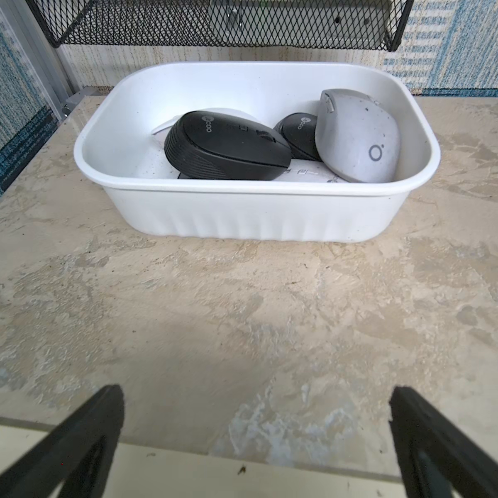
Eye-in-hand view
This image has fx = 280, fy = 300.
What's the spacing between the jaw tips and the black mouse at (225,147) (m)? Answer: About 0.155 meters.
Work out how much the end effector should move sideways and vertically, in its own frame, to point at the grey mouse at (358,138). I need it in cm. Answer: 7.0 centimeters right; 6.0 centimeters up.
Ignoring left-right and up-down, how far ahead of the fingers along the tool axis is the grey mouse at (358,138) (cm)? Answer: About 14.5 centimeters.
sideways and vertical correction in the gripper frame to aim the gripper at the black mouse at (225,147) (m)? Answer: 0.025 meters left; 0.055 meters up.
